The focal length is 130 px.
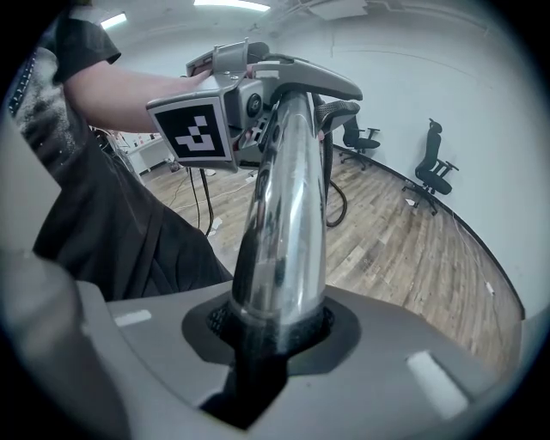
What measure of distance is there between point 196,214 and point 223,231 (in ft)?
1.52

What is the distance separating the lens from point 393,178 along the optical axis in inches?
69.58

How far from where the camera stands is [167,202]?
152.5cm

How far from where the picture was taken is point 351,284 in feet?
2.57

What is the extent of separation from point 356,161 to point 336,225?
6.044ft

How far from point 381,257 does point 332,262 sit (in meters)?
0.46

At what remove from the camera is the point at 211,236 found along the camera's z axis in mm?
1121

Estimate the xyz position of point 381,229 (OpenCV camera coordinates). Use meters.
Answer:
(1.058, 0.135, 1.086)

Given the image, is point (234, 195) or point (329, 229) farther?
point (234, 195)

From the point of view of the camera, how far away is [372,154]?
2.04m

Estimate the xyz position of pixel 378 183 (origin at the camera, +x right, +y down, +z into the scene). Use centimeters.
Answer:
(156.8, -48.9, 164.1)

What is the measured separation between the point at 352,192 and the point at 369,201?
0.23 m

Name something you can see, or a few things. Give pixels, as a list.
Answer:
- tube (284, 215)

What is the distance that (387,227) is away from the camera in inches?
43.04

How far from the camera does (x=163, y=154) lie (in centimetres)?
246.9

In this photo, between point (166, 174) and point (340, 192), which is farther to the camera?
point (166, 174)

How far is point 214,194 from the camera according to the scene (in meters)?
1.57

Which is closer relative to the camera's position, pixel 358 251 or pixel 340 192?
pixel 358 251
